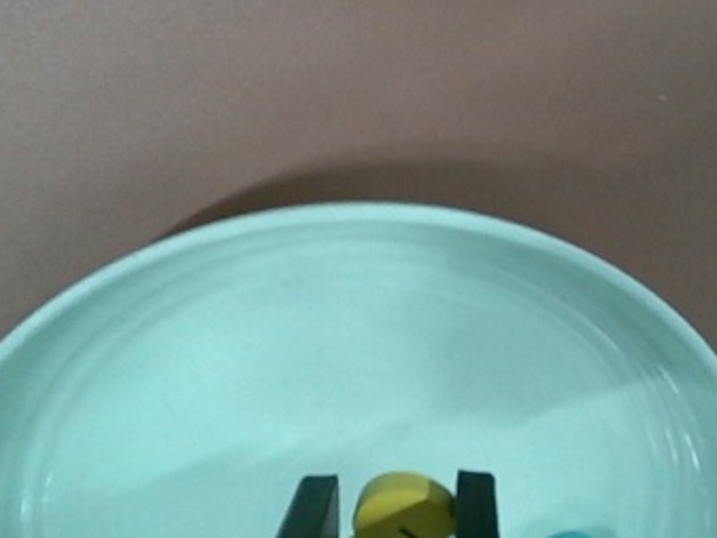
Input: Give a pixel on a green plate, and its distance along the optical axis in cm.
Output: column 301, row 349, 19.6 centimetres
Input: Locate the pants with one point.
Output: not in view
Input: What's the depth of point column 328, row 245 in this frame (cm)?
Output: approximately 18.1 centimetres
Input: What distance separates point column 662, row 266 from point column 52, row 173 (cm)?
Output: approximately 13.9 centimetres
